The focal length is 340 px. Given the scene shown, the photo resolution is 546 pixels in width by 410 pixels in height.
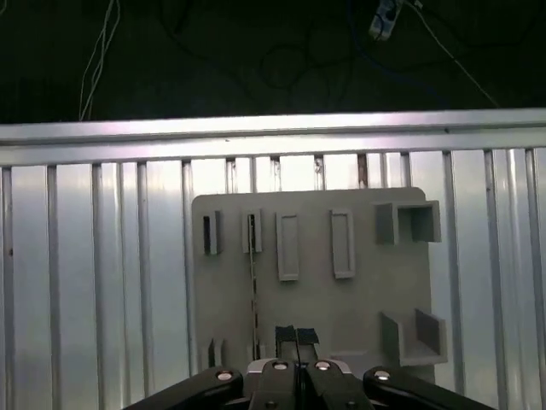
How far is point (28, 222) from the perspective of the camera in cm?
29.5

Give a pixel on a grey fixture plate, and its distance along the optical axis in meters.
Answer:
(359,299), 0.295 meters

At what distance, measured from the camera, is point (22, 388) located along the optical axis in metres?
0.291

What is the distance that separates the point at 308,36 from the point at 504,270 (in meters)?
1.060

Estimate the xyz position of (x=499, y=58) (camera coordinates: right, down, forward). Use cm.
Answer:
(79.9, -53.1, 117.1)

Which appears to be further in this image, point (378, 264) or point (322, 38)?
point (322, 38)

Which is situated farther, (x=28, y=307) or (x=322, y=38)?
(x=322, y=38)

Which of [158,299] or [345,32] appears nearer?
[158,299]

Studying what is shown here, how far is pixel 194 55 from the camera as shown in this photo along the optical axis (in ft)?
3.711

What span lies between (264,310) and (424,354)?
0.132 m

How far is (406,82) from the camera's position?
113.8 cm

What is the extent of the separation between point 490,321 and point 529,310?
0.124 ft

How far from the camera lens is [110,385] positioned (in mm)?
293

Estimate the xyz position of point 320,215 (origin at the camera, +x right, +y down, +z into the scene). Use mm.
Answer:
(43, 5, 296)

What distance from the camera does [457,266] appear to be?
0.307 meters

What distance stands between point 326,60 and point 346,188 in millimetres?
972

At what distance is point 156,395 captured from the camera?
95mm

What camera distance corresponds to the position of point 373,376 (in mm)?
112
